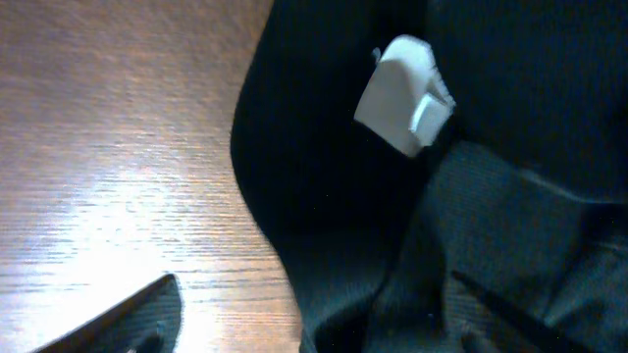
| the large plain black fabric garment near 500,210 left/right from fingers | 6.0 cm to the right |
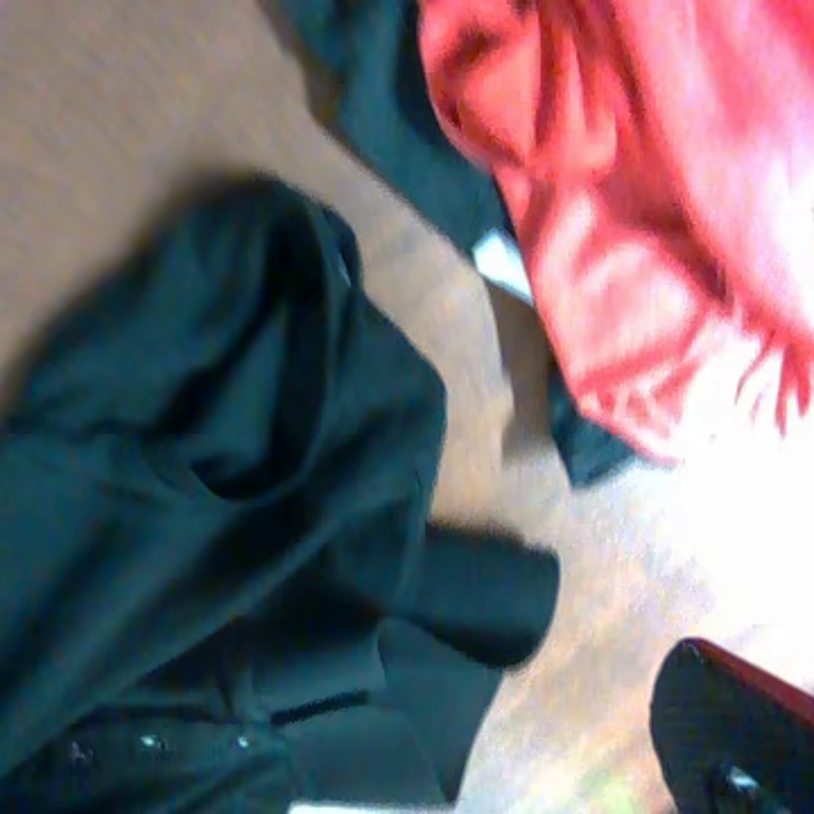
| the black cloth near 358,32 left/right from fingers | 1.3 cm to the right |
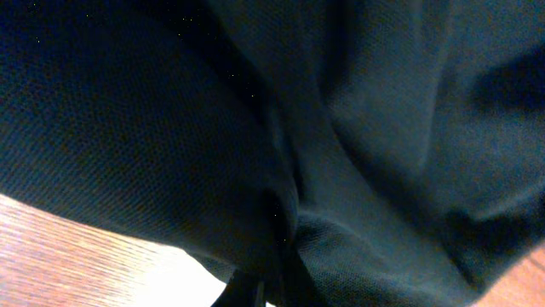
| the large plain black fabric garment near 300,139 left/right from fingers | 1.2 cm to the right |
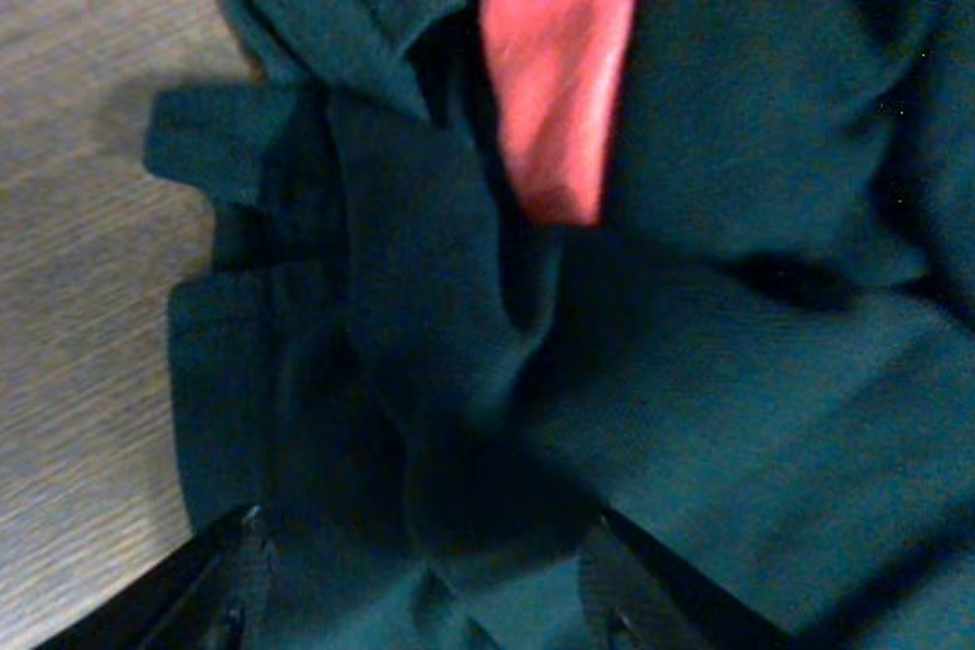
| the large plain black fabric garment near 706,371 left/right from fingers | 4.0 cm to the right |
